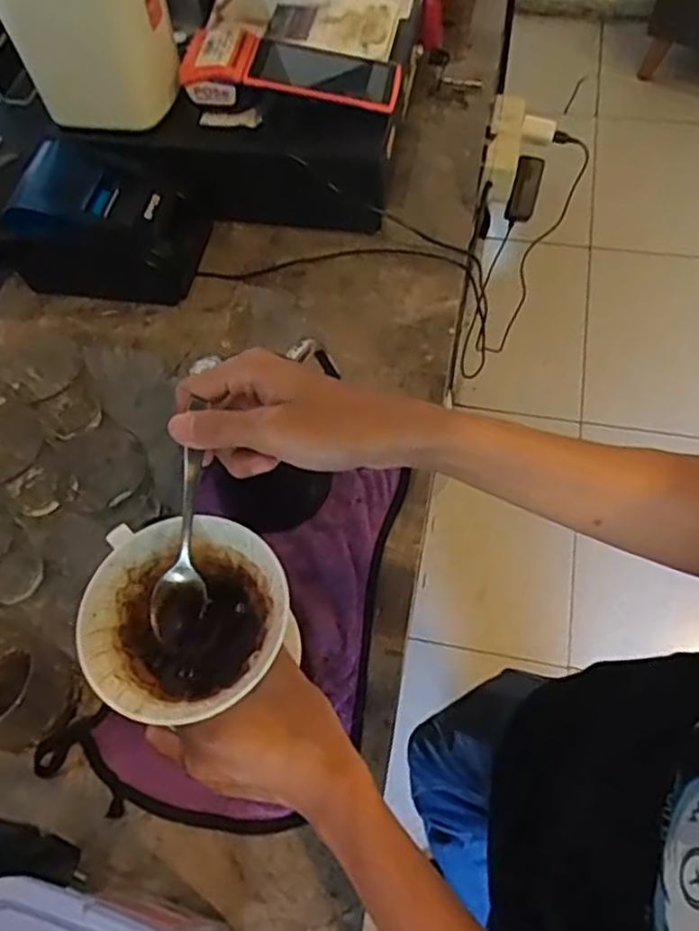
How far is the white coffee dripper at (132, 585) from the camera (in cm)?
41.0
